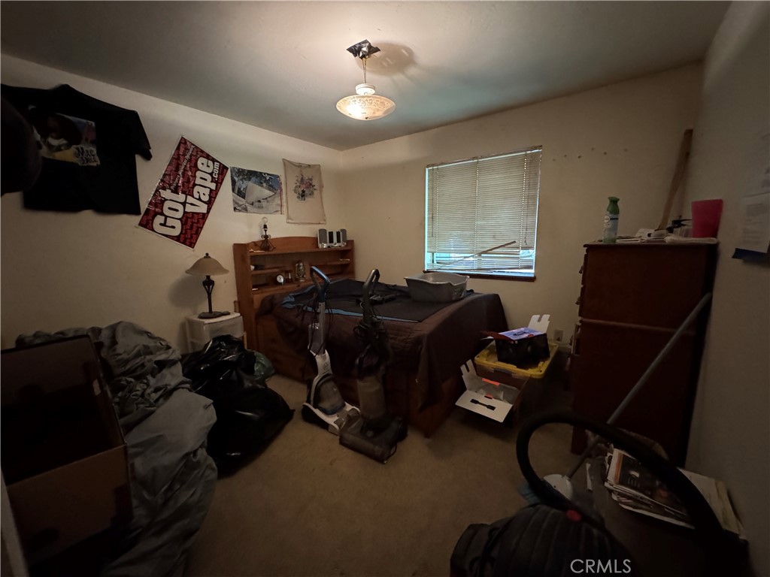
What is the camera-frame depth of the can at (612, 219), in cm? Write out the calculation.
Edge pixels: (614, 196), (608, 242)
Actual size parallel to the image plane ≈ 24.0 cm
Size in the image = √((614 − 608)² + (242 − 196)²) = 46 px
Focal length ≈ 310 px
Distance = focal length × actual size / size in the image = 310 × 24.0 / 46 = 161.7 cm
